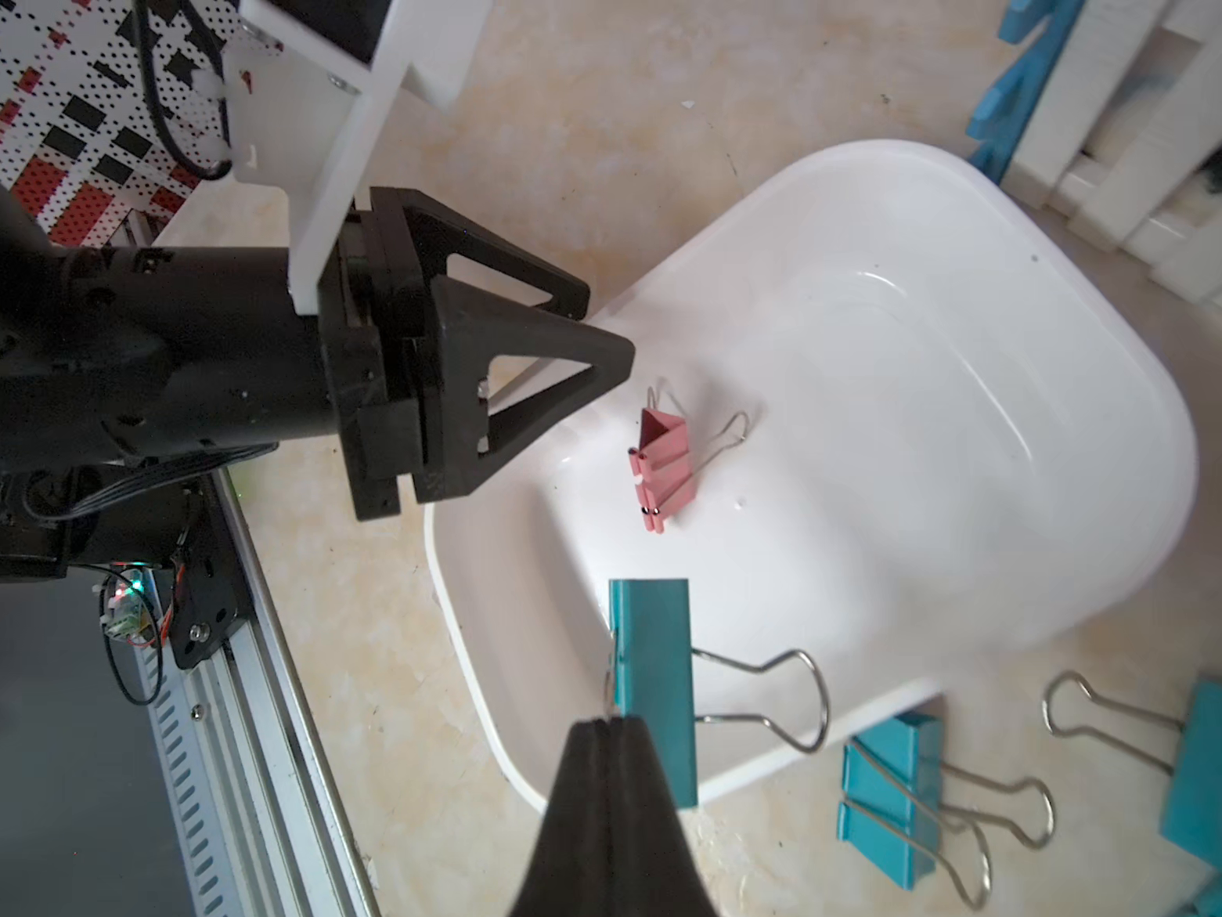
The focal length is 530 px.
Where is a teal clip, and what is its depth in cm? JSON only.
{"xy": [892, 814], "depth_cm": 18.7}
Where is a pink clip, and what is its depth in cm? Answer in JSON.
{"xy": [663, 455], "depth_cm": 21.9}
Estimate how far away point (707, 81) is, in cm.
29.0
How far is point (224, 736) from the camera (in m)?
0.345
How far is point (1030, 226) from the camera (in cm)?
16.2
